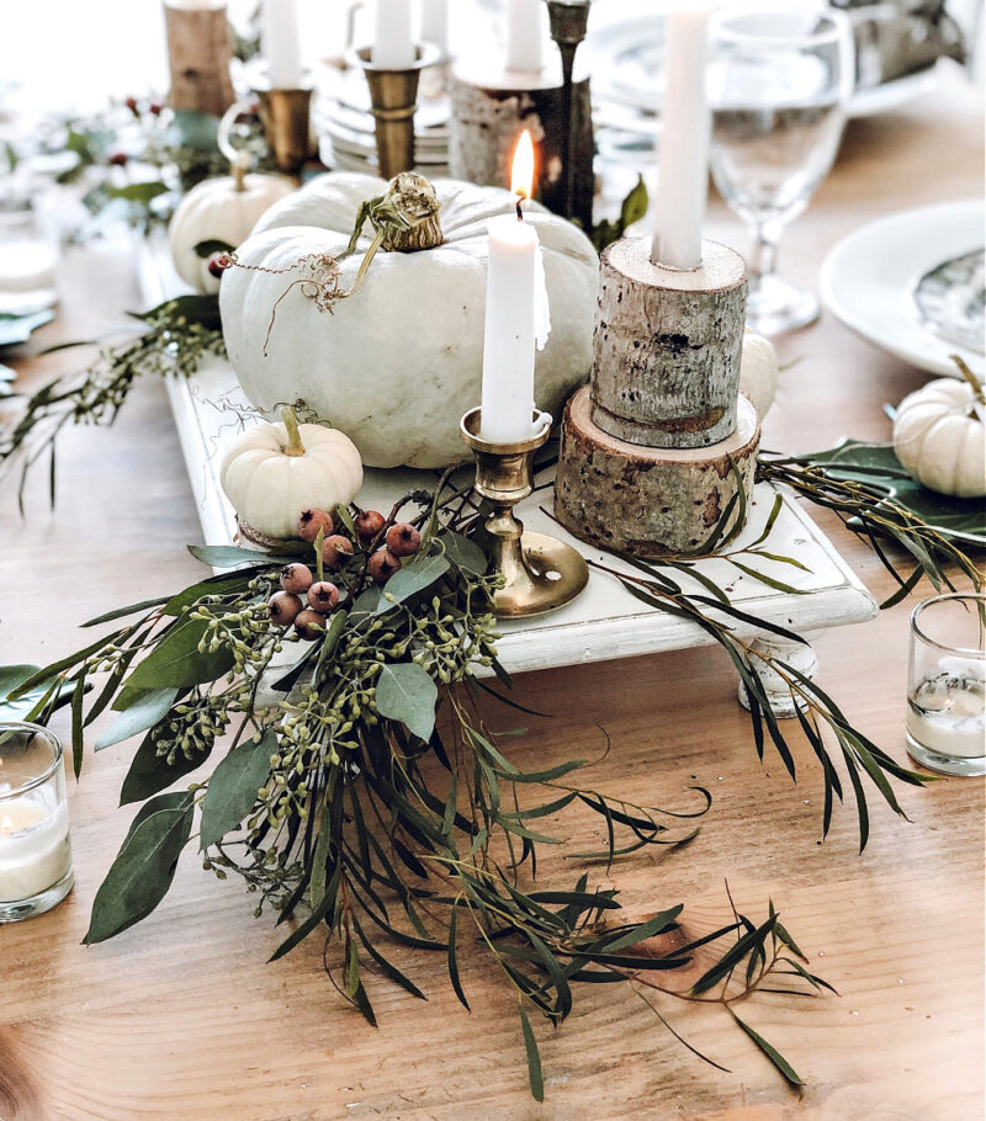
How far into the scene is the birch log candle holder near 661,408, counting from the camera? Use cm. I'd estimate 95.6 cm.
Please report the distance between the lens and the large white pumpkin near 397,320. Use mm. 994 mm or so.
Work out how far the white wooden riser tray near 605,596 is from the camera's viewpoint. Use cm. That's 96.3 cm.
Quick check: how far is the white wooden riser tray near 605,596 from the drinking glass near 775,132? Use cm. Around 49.7 cm, point to point.
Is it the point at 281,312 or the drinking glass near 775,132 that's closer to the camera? Closer: the point at 281,312
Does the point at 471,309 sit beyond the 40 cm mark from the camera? yes
